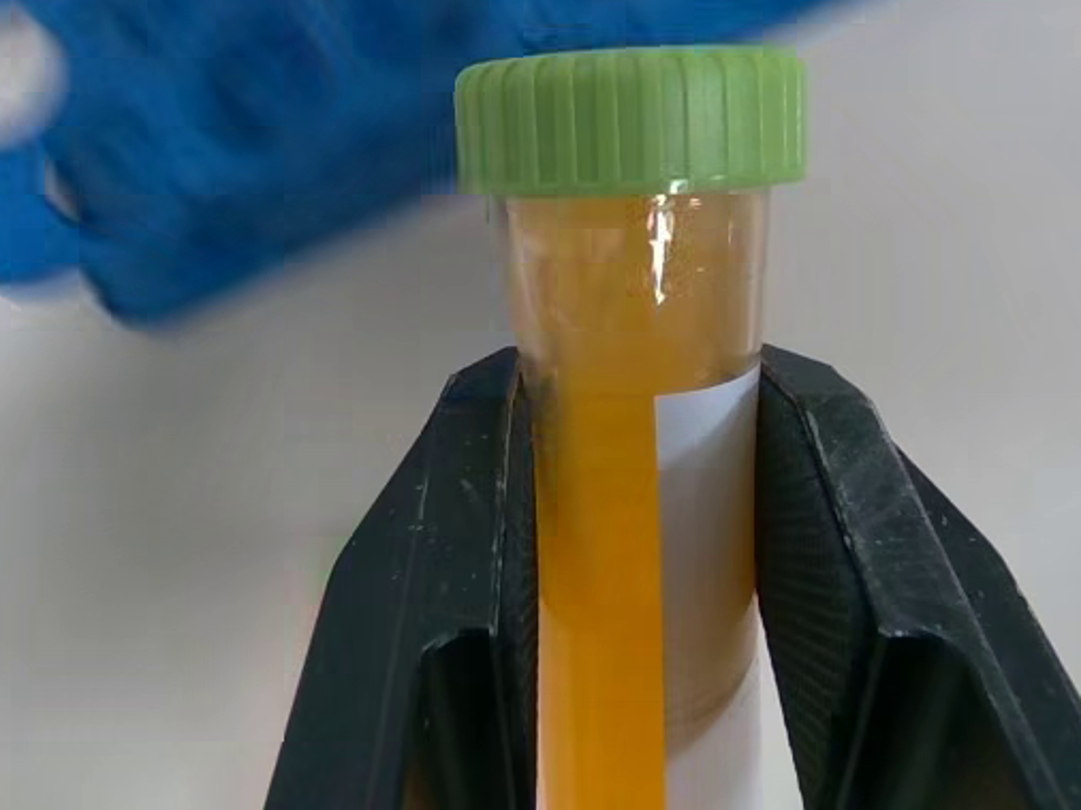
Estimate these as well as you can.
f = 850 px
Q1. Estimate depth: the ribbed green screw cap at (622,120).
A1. Maybe 7.1 centimetres.

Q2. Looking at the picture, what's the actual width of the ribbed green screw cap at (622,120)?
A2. I'd estimate 1.2 centimetres.

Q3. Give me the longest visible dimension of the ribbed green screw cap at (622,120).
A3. around 3.2 centimetres

